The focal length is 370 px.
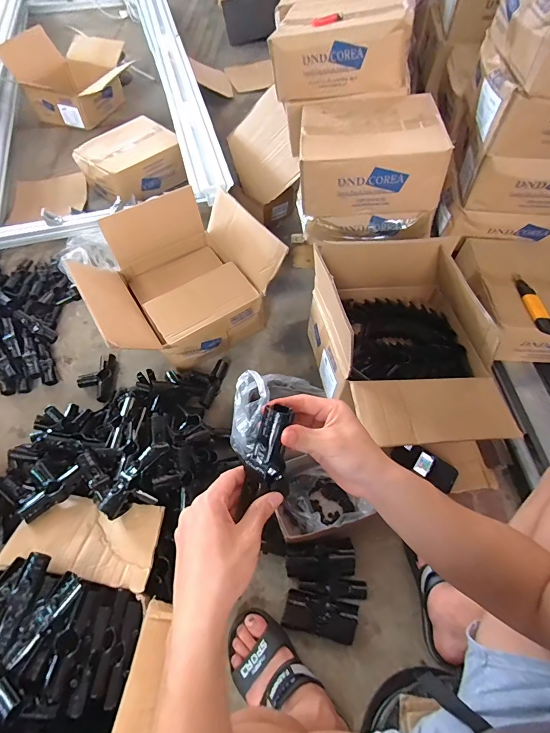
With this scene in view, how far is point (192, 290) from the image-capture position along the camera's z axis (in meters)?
0.975

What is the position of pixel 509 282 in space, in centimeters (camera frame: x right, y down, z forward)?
(54.6, -19.5, 86.2)

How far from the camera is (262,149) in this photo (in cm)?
127.0

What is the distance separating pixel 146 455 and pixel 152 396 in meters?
0.200

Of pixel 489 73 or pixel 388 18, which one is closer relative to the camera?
pixel 489 73

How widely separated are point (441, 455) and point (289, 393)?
1.251 ft

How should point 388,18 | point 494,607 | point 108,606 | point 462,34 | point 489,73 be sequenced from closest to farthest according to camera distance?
1. point 494,607
2. point 108,606
3. point 489,73
4. point 388,18
5. point 462,34

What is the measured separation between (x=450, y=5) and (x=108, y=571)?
1.741 metres

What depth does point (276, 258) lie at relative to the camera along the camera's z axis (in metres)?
0.922

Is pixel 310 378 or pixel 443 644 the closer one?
pixel 443 644

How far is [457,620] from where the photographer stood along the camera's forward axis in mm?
609

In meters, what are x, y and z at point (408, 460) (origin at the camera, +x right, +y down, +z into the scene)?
(0.304, 0.213, 0.842)

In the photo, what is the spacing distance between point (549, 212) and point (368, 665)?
103.3 cm

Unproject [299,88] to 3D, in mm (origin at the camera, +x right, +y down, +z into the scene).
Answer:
(65, -742, 990)

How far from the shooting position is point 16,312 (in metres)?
1.030

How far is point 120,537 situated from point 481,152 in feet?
3.577

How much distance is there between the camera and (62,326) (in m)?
1.083

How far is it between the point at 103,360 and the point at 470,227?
39.80 inches

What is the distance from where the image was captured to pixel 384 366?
0.790m

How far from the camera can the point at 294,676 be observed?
0.590 m

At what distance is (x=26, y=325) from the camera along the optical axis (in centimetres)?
102.6

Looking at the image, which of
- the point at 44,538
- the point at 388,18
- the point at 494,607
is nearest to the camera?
the point at 494,607
